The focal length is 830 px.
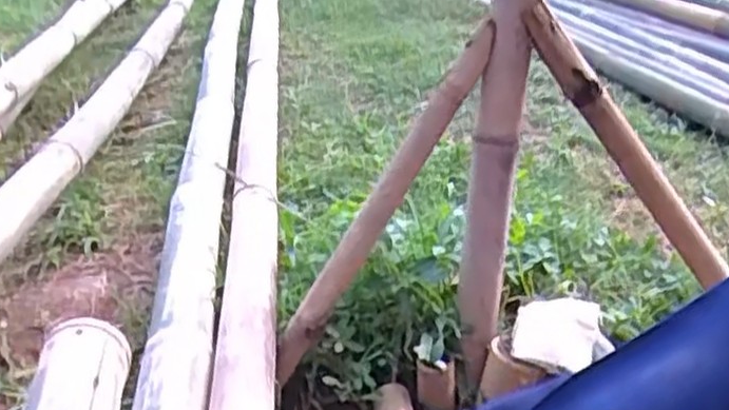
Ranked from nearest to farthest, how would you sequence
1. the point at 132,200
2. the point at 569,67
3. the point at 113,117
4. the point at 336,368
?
1. the point at 569,67
2. the point at 336,368
3. the point at 132,200
4. the point at 113,117

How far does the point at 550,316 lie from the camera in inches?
41.87

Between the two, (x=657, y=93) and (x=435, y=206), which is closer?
(x=435, y=206)

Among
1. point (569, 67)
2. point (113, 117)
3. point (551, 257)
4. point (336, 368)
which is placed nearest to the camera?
point (569, 67)

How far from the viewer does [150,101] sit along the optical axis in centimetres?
179.5

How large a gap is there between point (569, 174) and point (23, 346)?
948mm

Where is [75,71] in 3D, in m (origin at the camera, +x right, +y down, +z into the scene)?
(-0.724, -0.335, 2.084)

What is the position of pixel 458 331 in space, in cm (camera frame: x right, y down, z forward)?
(11.9, 16.0, 105.6)

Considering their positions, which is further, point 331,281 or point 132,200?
point 132,200

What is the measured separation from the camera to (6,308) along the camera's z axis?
3.902 feet

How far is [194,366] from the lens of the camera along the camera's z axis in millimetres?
972

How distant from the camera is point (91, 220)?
135.2 cm

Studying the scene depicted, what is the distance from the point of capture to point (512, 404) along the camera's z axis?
1.147 feet

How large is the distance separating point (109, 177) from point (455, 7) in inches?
46.09

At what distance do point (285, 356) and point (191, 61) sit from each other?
1140 mm

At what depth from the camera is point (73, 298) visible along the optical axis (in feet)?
3.983

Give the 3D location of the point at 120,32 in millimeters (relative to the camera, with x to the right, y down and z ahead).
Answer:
(-695, -493, 2375)

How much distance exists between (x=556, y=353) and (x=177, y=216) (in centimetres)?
58.6

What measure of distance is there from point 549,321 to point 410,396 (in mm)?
198

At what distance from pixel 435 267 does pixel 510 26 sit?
0.341m

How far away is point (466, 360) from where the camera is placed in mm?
1063

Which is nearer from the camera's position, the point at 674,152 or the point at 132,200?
the point at 132,200

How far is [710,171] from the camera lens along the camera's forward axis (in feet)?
5.252
